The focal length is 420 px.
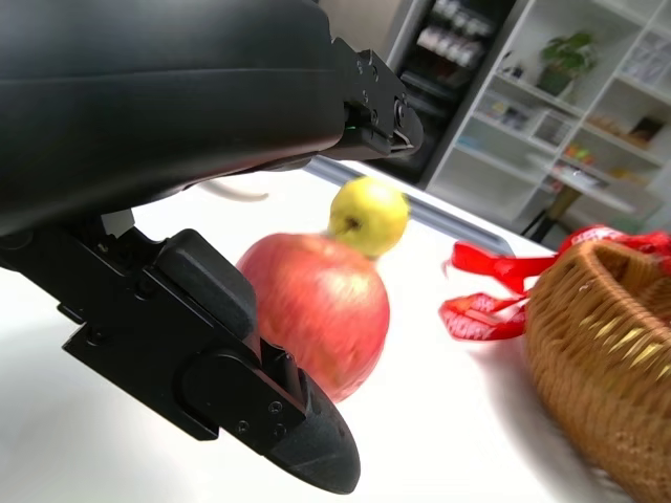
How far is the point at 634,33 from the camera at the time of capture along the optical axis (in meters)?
3.103

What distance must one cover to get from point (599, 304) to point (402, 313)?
4.89 inches

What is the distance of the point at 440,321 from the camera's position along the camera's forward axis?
0.307 meters

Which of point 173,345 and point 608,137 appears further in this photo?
point 608,137

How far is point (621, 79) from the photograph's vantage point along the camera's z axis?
10.534 ft

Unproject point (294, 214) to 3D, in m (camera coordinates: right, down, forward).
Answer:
(-0.039, -0.031, 0.343)

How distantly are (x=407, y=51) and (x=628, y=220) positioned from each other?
2115 millimetres

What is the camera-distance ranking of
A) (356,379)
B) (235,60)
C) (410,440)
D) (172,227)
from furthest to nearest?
(172,227)
(410,440)
(356,379)
(235,60)

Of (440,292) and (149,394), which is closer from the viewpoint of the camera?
(149,394)

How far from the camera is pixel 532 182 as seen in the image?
11.324ft

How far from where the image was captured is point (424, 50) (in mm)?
3095

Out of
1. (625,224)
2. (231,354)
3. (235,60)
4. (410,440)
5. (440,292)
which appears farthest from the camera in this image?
(625,224)

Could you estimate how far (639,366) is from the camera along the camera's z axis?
0.188m

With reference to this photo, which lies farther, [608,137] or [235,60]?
[608,137]

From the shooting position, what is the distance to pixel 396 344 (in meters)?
0.263

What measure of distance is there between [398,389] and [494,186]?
11.737ft

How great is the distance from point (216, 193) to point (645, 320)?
277 millimetres

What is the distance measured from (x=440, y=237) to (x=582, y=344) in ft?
0.816

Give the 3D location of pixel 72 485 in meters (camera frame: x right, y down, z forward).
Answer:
(-0.082, 0.072, 0.126)

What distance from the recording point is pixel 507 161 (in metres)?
3.447

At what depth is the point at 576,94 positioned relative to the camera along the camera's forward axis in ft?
11.039

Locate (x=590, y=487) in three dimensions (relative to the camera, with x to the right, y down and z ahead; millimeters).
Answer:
(133, 126, 220)

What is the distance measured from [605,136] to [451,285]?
378.9cm
